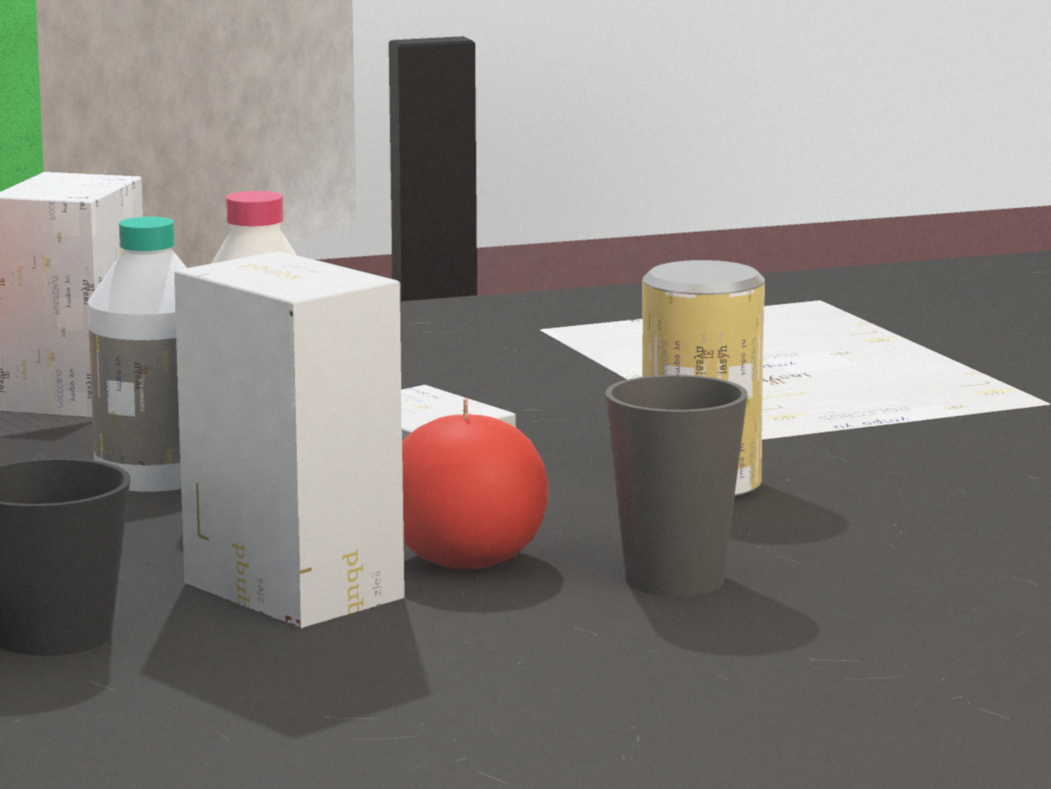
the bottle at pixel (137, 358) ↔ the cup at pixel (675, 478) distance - 0.34 meters
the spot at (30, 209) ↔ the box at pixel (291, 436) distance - 0.43 meters
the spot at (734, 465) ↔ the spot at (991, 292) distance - 0.69 meters
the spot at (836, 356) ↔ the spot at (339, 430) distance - 0.59 meters
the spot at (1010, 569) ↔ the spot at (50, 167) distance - 4.58 meters
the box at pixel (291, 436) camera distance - 1.48 meters
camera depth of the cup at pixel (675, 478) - 1.52 meters
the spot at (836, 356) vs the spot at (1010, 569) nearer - the spot at (1010, 569)
